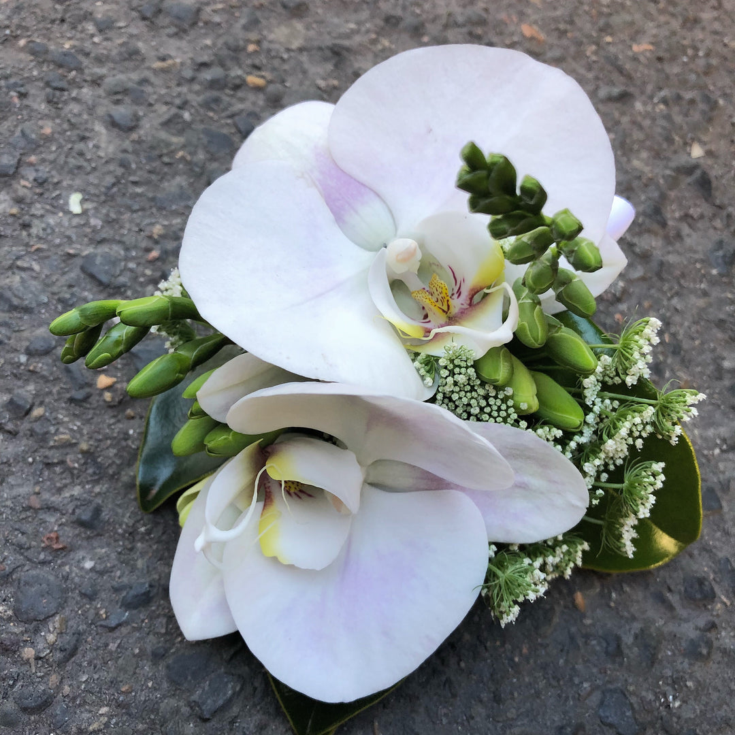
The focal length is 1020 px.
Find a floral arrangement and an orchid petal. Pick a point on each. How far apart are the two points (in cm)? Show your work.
Floral arrangement: pixel (401, 375), depth ≈ 21.9 cm
Orchid petal: pixel (377, 429), depth ≈ 22.2 cm
Gap across the image ≈ 1.3 cm
Depth gap = 22.2 - 21.9 = 0.3 cm
Total distance = √(gap across the image² + depth gap²) = √(1.3² + 0.3²) = 1.3 cm
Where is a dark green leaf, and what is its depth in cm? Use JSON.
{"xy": [670, 499], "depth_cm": 26.1}
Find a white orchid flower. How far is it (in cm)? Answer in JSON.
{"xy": [393, 214], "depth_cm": 23.8}
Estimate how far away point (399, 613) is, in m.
0.230
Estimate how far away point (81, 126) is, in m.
0.297
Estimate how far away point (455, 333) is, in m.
0.226
